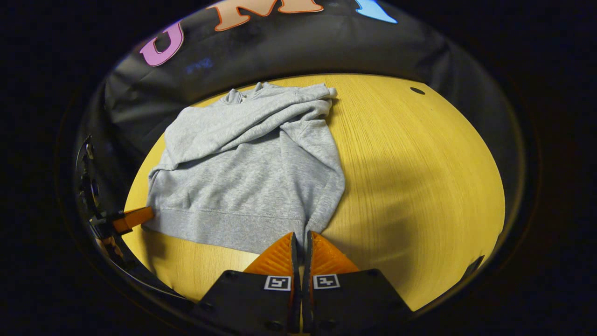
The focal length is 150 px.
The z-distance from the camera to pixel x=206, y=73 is 36.9 centimeters.
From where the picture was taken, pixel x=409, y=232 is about 12.3 centimeters away.
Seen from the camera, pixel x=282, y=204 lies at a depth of 16.6 centimeters.
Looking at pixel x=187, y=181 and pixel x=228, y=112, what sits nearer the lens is pixel x=187, y=181.
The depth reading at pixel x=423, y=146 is 18.2 centimeters.
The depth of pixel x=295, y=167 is 18.2 centimeters.
